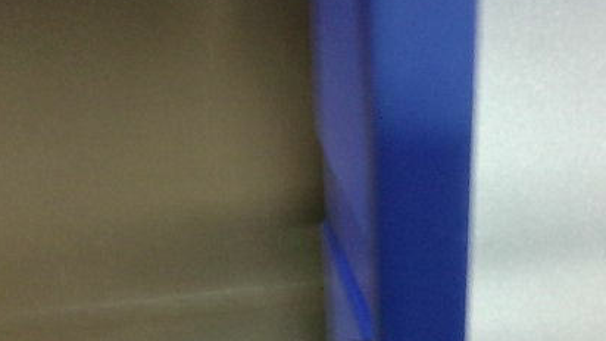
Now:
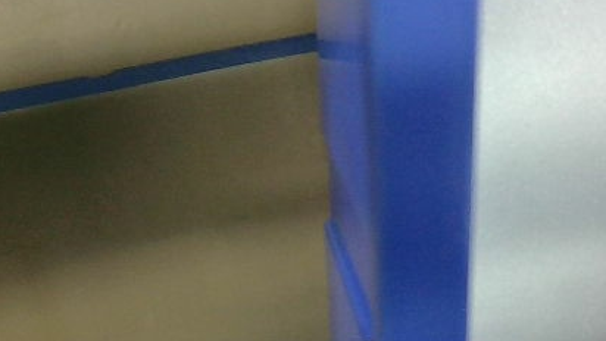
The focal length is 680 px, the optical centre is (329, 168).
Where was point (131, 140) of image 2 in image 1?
out of view
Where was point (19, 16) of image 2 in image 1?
out of view
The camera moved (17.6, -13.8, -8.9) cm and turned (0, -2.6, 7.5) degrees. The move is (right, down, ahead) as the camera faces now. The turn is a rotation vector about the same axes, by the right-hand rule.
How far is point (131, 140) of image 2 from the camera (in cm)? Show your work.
Same point in image 1: out of view, so can't triangulate
Depth by eye ≈ 34.7 cm
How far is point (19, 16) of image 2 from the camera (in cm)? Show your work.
Same point in image 1: out of view, so can't triangulate
Depth by eye ≈ 32.7 cm
